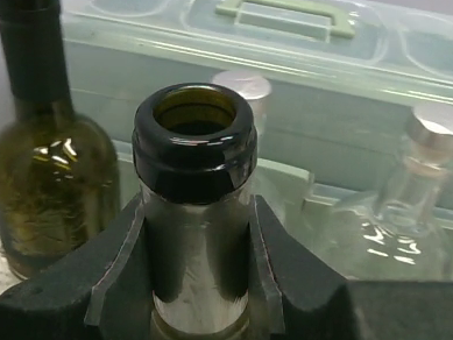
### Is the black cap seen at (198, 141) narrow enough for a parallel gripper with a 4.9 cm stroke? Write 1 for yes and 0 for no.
1

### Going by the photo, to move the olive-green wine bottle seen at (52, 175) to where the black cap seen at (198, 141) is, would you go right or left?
Right.

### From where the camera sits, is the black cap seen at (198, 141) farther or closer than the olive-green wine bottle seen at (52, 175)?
Closer.

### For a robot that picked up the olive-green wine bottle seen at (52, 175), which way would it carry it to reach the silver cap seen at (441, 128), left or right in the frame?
Right.

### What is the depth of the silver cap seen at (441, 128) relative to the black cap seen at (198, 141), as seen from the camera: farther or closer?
Farther.

